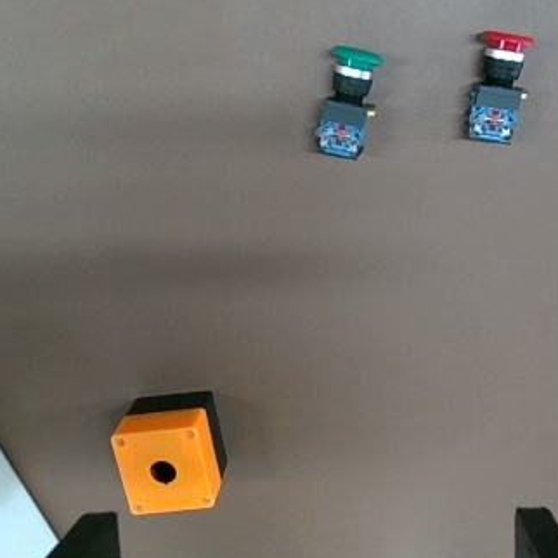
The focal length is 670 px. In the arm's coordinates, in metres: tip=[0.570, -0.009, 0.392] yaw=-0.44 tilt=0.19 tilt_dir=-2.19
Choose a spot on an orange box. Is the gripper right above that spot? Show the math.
Orange box: pixel (168, 442)
Where the gripper would land: (359, 203)
Offset right in the picture ≈ -0.155 m
Offset up in the picture ≈ -0.182 m
Picture right, in the arm's axes = (cos(yaw), sin(yaw)) = (cos(-0.44), sin(-0.44)) = (0.905, -0.426)
Picture up, in the arm's axes = (-sin(yaw), cos(yaw)) = (0.426, 0.905)
Move = offset right × picture right + offset up × picture up = -0.155 × (0.905, -0.426) + (-0.182) × (0.426, 0.905) = (-0.218, -0.099) m
New position = tip + move = (0.570, -0.009) + (-0.218, -0.099) = (0.352, -0.108) m
Distance to move = √((-0.218)² + (-0.099)²) = 0.239 m
Lined up (within 0.02 m)? 0.239 ≥ 0.02, so no
